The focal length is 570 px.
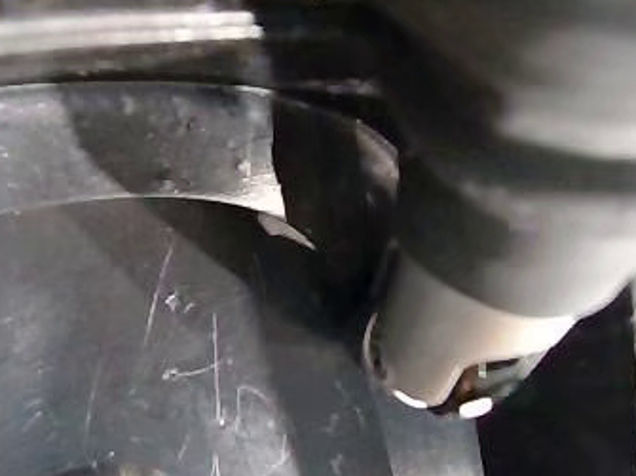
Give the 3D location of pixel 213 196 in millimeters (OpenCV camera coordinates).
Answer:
(-15, -6, 79)

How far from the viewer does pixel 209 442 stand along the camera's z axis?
98 millimetres

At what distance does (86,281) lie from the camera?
0.085m

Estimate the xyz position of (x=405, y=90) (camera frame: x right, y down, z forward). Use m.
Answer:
(0.010, -0.016, 0.063)

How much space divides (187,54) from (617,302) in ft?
0.250

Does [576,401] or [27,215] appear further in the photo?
[576,401]

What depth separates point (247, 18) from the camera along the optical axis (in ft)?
0.207

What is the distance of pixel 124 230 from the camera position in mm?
85

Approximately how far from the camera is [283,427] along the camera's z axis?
10.3 centimetres

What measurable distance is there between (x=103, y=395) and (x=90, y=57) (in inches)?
2.12

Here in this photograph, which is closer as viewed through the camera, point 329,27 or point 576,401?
point 329,27

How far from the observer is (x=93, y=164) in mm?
70

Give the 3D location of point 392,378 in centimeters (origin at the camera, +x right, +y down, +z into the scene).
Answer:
(1.1, 2.1, 9.0)

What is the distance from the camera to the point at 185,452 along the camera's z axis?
0.096 meters

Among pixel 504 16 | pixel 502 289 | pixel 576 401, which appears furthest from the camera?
pixel 576 401

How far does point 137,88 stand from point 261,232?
33 mm

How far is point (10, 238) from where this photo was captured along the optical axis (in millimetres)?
78

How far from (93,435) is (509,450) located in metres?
0.076

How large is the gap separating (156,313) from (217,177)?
0.086 feet

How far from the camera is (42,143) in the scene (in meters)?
0.066

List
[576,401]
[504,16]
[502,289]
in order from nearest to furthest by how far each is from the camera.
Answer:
1. [504,16]
2. [502,289]
3. [576,401]

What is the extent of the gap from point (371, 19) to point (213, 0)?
0.019 metres
